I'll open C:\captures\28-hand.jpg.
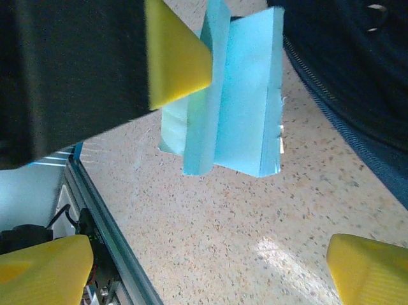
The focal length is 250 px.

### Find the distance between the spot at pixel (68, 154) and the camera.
673 mm.

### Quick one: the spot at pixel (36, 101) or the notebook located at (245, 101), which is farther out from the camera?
The notebook located at (245, 101).

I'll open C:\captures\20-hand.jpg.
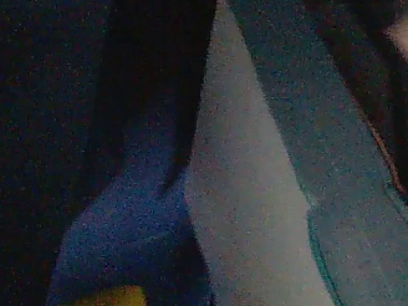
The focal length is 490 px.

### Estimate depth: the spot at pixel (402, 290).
62 mm.

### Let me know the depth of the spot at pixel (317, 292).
67 mm.

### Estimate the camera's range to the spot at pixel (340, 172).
66 mm.

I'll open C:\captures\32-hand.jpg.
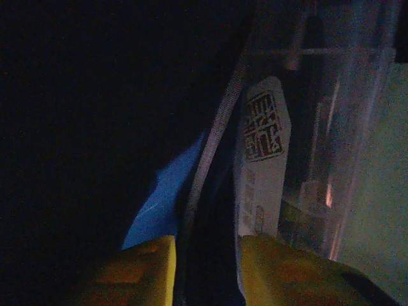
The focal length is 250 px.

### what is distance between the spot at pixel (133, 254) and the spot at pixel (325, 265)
55 mm.

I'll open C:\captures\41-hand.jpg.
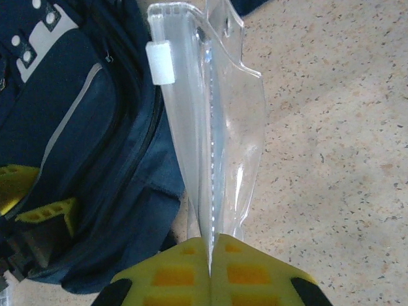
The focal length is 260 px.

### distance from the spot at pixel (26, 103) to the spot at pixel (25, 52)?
82 mm.

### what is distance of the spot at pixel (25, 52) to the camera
346 mm.

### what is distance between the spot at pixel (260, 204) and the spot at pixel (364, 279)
96 mm.

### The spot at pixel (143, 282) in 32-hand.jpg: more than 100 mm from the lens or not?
No.

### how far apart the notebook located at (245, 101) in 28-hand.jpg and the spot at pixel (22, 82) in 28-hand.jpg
84 mm.

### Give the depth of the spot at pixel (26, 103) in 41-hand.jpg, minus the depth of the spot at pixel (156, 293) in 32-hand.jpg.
254 mm.

